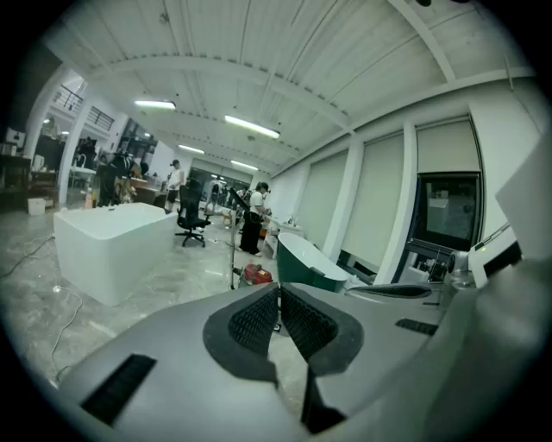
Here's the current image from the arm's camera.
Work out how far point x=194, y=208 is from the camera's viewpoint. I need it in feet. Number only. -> 6.4
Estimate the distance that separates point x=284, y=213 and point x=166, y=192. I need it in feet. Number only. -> 10.8
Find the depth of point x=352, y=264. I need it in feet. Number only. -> 6.9
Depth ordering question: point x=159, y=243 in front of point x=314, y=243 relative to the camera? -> yes
